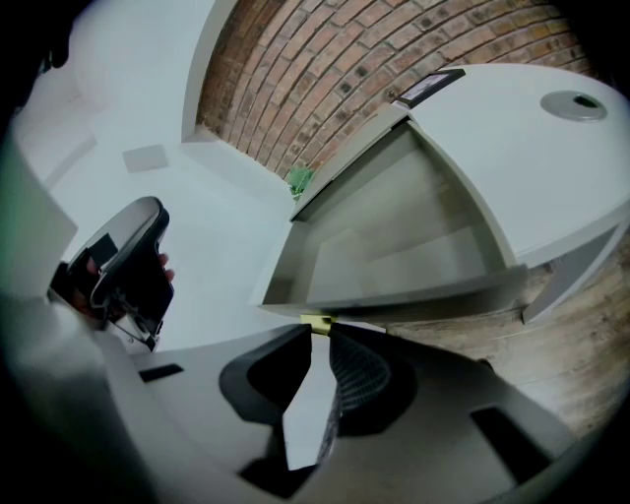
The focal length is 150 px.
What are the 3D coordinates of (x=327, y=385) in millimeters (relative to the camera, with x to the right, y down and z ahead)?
(27, 592, 515)

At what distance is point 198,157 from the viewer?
1.644 feet

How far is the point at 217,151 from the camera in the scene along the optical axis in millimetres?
558

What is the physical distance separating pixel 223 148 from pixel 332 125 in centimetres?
54.1

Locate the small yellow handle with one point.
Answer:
(315,323)

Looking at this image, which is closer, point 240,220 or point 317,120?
point 317,120

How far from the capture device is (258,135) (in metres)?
0.549

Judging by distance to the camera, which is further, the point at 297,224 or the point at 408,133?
the point at 297,224

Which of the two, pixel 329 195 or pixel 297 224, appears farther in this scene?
pixel 297 224

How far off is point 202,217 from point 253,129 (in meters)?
0.464

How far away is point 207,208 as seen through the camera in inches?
23.46

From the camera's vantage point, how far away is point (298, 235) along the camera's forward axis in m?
0.238

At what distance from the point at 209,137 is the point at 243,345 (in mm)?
995

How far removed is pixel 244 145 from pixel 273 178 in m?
0.226

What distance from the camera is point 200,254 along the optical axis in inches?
20.95

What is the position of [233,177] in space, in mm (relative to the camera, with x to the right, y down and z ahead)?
(-401, -331, 585)

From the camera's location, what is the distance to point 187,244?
20.02 inches

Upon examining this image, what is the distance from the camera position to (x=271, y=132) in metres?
0.533
